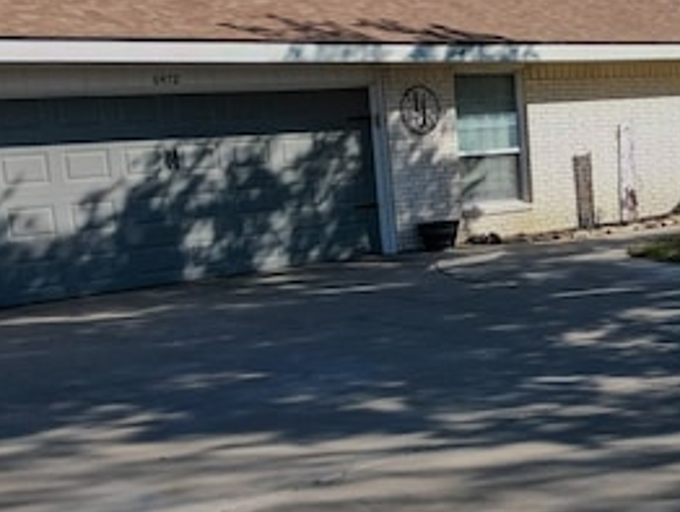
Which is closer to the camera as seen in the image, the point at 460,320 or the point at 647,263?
the point at 460,320

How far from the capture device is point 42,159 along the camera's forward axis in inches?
558

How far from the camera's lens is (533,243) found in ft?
56.6

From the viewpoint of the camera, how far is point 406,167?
16921 millimetres

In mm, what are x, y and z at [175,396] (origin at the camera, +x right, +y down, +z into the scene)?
(-1097, 950, 8278)

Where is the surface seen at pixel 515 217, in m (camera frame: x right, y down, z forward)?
(2.67, -0.59, 18.16)

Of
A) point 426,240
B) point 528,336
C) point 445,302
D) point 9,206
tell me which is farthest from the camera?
point 426,240

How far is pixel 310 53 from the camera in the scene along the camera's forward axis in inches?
597

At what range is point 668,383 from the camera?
732 centimetres

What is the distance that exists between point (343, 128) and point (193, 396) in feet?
29.1

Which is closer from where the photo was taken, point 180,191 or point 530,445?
point 530,445

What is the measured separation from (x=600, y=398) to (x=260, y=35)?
917cm

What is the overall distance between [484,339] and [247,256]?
6699 mm

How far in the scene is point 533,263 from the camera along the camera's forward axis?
14518 millimetres

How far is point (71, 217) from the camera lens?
14.4m

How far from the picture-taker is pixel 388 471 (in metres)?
5.91

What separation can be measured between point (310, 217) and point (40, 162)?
371cm

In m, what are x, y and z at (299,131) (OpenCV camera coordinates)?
(-0.51, -1.65, 16.23)

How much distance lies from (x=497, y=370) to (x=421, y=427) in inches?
62.3

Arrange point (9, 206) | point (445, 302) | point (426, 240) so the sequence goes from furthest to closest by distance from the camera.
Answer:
point (426, 240) > point (9, 206) > point (445, 302)

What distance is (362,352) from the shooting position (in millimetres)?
9360

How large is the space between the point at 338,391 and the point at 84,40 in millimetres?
7001

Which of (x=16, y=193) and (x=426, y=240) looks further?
(x=426, y=240)
